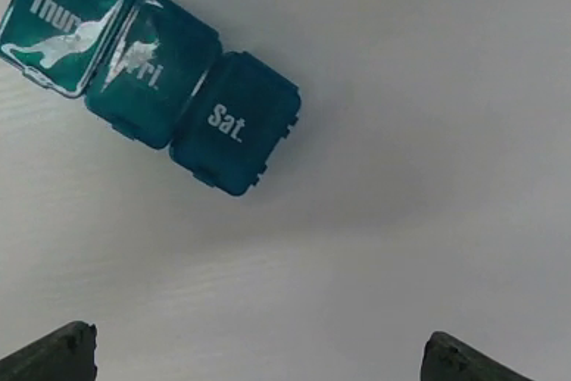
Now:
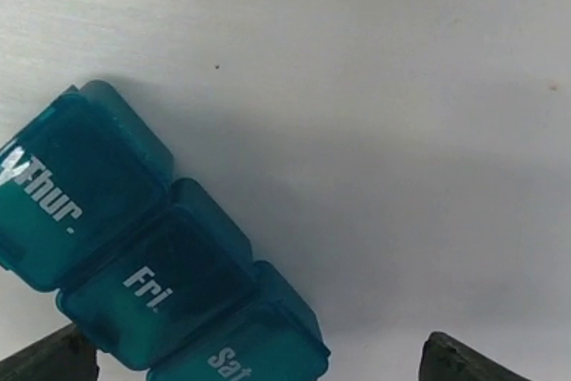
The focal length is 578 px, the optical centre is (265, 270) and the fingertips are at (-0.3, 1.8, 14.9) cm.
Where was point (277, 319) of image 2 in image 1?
[249, 68]
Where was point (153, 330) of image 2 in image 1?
[162, 105]
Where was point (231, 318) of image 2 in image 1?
[213, 79]
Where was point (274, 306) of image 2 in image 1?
[242, 57]
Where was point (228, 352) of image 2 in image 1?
[221, 108]
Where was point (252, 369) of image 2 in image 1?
[244, 119]
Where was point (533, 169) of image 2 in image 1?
out of view
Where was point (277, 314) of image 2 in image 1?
[246, 62]
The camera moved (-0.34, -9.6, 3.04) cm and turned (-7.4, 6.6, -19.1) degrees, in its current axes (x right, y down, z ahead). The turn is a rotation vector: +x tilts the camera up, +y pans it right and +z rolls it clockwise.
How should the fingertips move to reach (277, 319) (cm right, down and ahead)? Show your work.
In image 1: (249, 68)
Lens distortion: small
Corrected for the turn = (249, 68) rotated by (7.4, -6.6, 19.1) degrees = (264, -25)
Disparity in y = -25 − 319 = -344 px
Pixels from centre = -25 − 270 = -295 px
Depth = (focal length × move down − pixels from centre × move ahead) ÷ disparity = (578 × (-9.6) − (-295) × 3.04) ÷ (-344) = (-5548.8 − (-896.8)) ÷ (-344) = -4652 ÷ (-344) = 13.5 cm
Right of the camera = (x − centre x) × depth ÷ focal length = (277 − 265) × 13.5 ÷ 578 = 0.3 cm
Down from the camera = (y − centre y) × depth ÷ focal length = (319 − 270) × 13.5 ÷ 578 = 1.1 cm
From the fingertips = (right, down, depth) − fingertips = (0.3, 1.1, 13.5) − (-0.3, 1.8, 14.9) = (0.6, -0.7, -1.4) cm
Is that point where the fingertips would close? maybe
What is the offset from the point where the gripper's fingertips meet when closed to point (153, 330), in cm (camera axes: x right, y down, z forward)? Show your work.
In image 1: (162, 105)
Lens distortion: small
Corrected for the turn = (162, 105) rotated by (7.4, -6.6, 19.1) degrees = (164, -21)
Disparity in y = -21 − 330 = -351 px
Pixels from centre = -21 − 270 = -291 px
Depth = (focal length × move down − pixels from centre × move ahead) ÷ disparity = (578 × (-9.6) − (-291) × 3.04) ÷ (-351) = (-5548.8 − (-884.64)) ÷ (-351) = -4664.16 ÷ (-351) = 13.3 cm
Right of the camera = (x − centre x) × depth ÷ focal length = (153 − 265) × 13.3 ÷ 578 = -2.6 cm
Down from the camera = (y − centre y) × depth ÷ focal length = (330 − 270) × 13.3 ÷ 578 = 1.4 cm
From the fingertips = (right, down, depth) − fingertips = (-2.6, 1.4, 13.3) − (-0.3, 1.8, 14.9) = (-2.3, -0.4, -1.6) cm
Is that point where the fingertips would close? maybe
